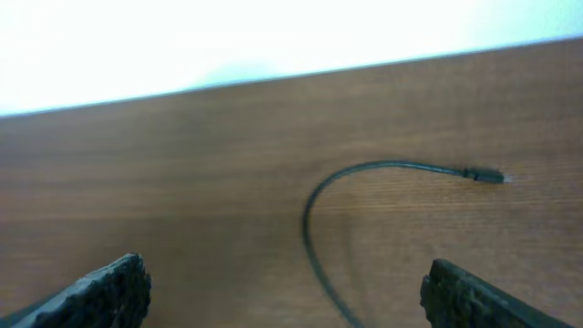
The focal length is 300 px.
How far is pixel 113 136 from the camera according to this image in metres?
0.339

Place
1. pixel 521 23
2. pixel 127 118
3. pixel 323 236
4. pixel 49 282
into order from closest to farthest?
pixel 323 236, pixel 521 23, pixel 49 282, pixel 127 118

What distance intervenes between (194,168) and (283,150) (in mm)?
90

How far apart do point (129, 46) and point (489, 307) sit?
1.105 ft

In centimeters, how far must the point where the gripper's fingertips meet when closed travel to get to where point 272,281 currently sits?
13.5

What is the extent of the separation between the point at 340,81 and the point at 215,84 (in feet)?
0.458

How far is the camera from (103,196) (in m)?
0.299

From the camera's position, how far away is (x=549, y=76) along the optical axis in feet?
0.790

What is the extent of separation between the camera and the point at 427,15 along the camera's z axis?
24.3cm

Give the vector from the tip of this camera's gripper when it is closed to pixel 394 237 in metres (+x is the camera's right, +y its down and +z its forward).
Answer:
(0.076, 0.018, 0.117)

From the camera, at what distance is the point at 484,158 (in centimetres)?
22.3

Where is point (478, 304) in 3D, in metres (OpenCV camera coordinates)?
(0.045, 0.034, 0.070)

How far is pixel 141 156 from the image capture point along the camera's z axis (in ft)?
1.025

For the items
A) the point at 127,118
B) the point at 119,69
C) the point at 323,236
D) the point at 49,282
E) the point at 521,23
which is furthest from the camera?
the point at 127,118

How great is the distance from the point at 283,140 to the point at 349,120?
63 millimetres

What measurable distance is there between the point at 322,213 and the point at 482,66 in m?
0.195

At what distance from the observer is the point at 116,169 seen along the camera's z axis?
12.33 inches

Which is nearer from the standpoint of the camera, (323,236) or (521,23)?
(323,236)

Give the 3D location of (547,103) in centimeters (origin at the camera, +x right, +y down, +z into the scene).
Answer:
(20.4, -4.7, 23.1)

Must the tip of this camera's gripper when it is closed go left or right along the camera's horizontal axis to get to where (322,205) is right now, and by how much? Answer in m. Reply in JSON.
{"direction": "right", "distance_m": 0.027}

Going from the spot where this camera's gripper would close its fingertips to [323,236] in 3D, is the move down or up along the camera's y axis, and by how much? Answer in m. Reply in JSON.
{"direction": "down", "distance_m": 0.021}

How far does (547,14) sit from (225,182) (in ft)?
0.994

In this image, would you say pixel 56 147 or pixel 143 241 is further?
pixel 56 147

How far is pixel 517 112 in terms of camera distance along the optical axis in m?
0.233

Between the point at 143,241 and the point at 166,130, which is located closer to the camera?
the point at 143,241

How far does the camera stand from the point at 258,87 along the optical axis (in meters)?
0.317

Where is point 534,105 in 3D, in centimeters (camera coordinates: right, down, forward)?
(19.5, -4.6, 23.3)
